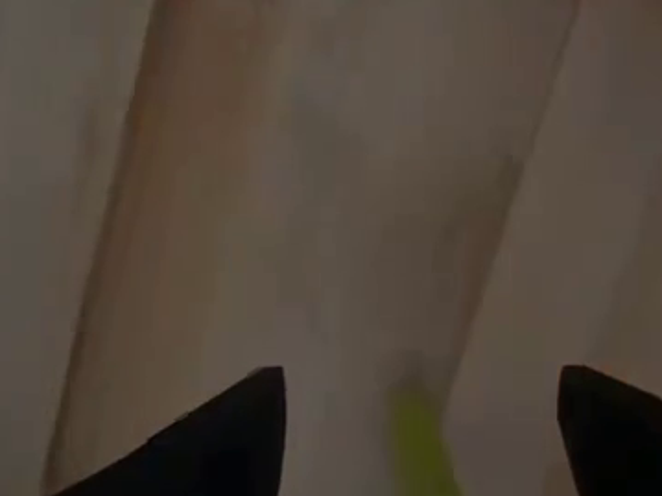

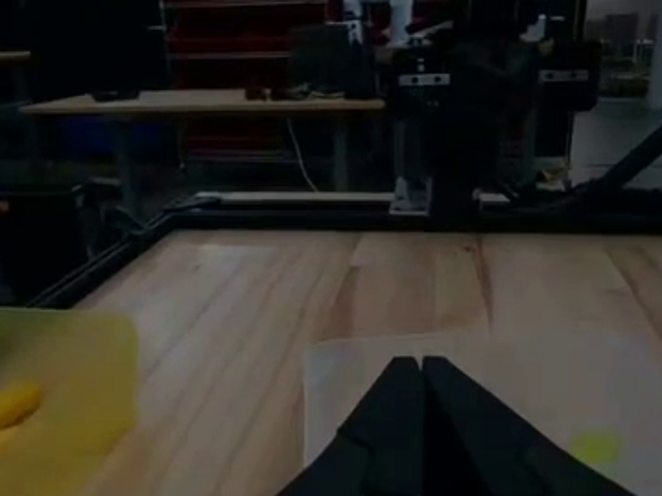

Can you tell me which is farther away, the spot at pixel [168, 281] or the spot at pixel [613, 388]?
the spot at pixel [168, 281]
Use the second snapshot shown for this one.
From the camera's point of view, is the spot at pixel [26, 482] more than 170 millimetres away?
yep
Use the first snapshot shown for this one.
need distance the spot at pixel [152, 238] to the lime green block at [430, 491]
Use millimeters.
129 millimetres
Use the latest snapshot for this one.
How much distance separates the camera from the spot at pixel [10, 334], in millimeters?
417 millimetres
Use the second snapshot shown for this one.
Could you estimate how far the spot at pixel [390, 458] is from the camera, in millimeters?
67 millimetres
